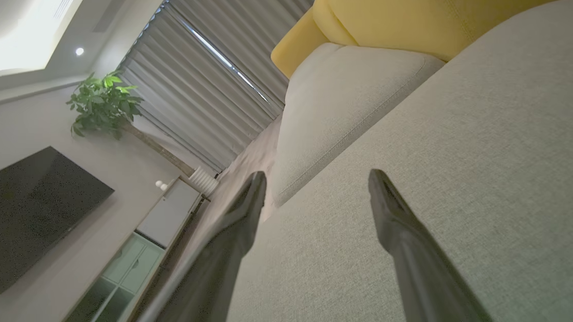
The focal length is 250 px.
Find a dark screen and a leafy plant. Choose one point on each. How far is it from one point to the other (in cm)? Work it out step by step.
Dark screen: at (31, 209), depth: about 188.1 cm
Leafy plant: at (103, 101), depth: about 271.5 cm
Offset in the image plane: about 102.8 cm
Depth offset = 271.5 - 188.1 = 83.4 cm
Straight-line distance = sqrt(offset in the image plane^2 + depth offset^2) = sqrt(102.8^2 + 83.4^2) = 132.4 cm
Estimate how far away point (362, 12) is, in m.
0.906
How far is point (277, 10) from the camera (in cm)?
320.8
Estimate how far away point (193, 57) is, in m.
3.403
